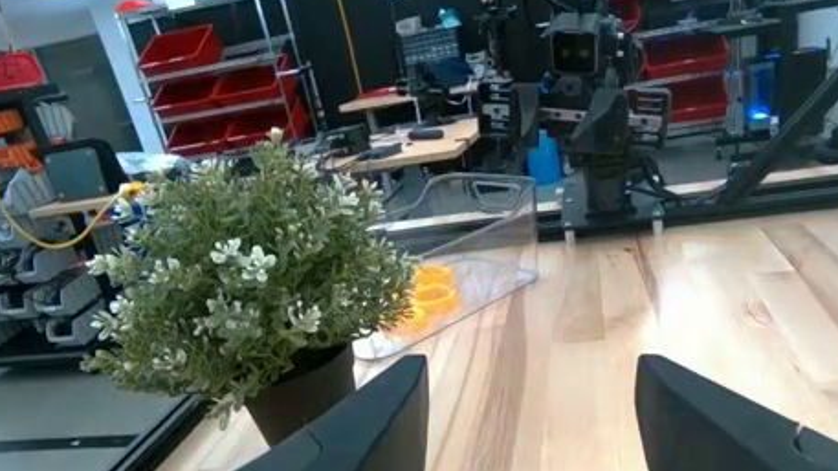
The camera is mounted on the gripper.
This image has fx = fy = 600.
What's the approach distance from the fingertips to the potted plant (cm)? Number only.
19.8
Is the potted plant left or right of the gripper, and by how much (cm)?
13.1 to the left
